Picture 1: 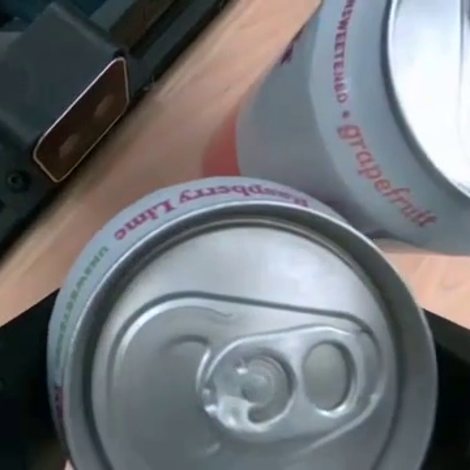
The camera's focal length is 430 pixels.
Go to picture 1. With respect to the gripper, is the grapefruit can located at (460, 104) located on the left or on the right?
Right.
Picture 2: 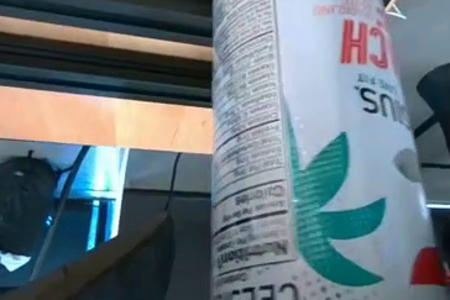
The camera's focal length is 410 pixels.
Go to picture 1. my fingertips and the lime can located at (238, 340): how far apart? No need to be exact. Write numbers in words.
Five centimetres.
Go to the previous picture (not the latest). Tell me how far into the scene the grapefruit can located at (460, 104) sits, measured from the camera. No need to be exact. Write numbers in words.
Seven centimetres.
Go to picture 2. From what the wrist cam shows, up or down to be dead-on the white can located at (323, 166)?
Up.
